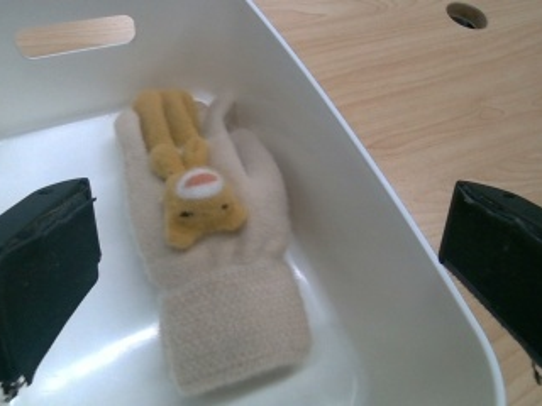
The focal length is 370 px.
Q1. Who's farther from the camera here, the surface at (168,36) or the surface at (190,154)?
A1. the surface at (168,36)

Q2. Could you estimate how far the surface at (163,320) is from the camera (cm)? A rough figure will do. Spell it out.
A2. seventeen centimetres

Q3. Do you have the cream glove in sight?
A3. yep

